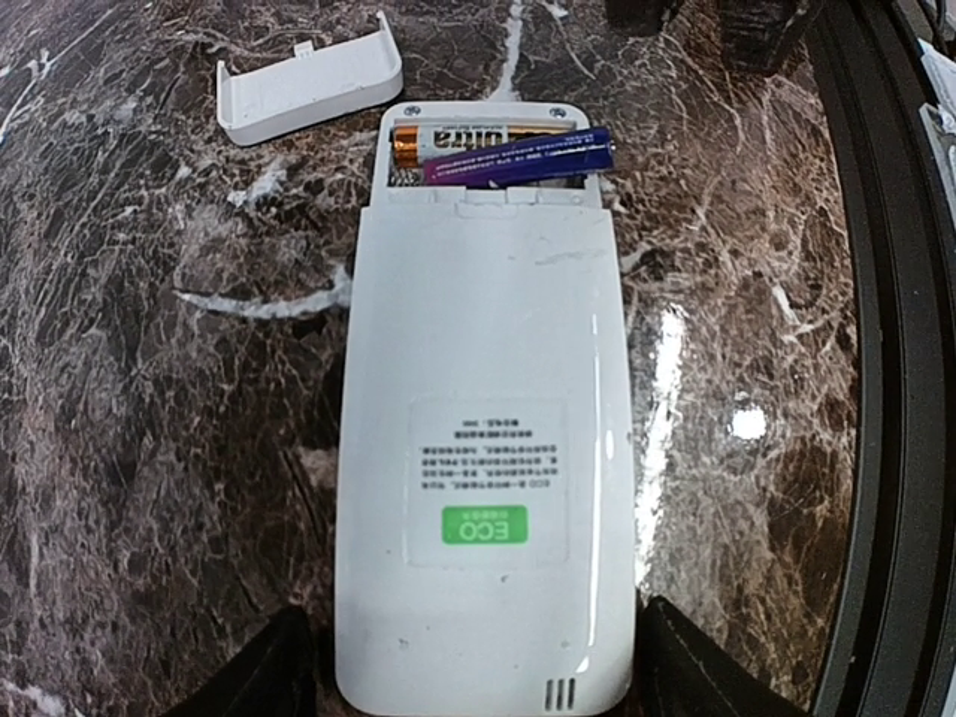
Question: Estimate the distance between the fingertips and the small white cover plate @ [306, 82].
Answer: ~15.4 centimeters

